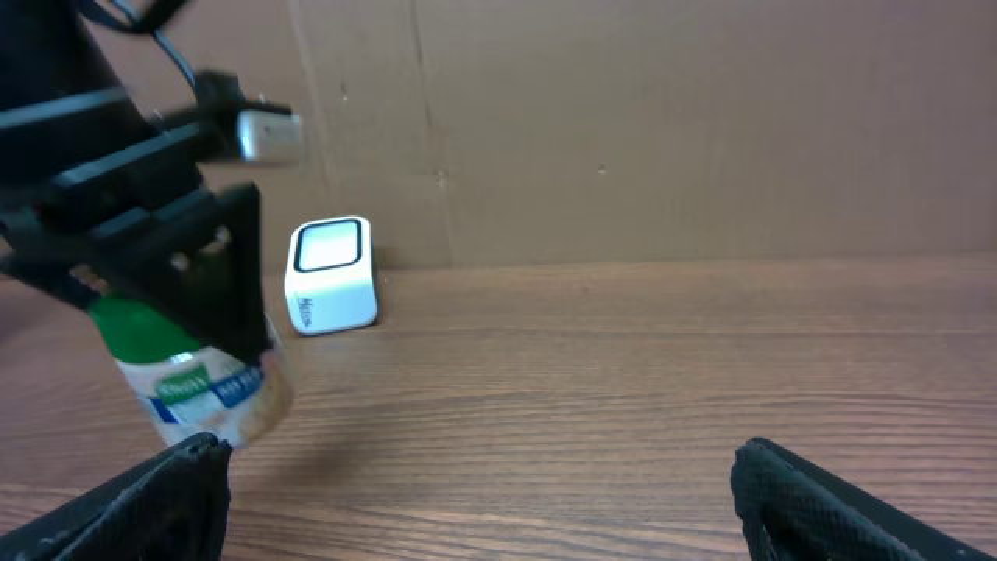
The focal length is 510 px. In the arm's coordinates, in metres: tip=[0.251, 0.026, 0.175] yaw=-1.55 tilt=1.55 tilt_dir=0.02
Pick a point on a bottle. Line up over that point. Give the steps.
Bottle: at (203, 391)
Spot straight below the gripper: below the picture
Error right in the picture ≈ -0.136 m
Error up in the picture ≈ 0.109 m
Picture right, in the arm's axes = (cos(yaw), sin(yaw)) = (cos(-1.55), sin(-1.55)) = (0.021, -1.000)
Picture up, in the arm's axes = (-sin(yaw), cos(yaw)) = (1.000, 0.021)
Move = error right × picture right + error up × picture up = -0.136 × (0.021, -1.000) + 0.109 × (1.000, 0.021) = (0.106, 0.138) m
New position = tip + move = (0.251, 0.026) + (0.106, 0.138) = (0.357, 0.164) m
Length of the move = √(0.106² + 0.138²) = 0.174 m
Already lined up (within 0.02 m)? 0.174 ≥ 0.02, so no
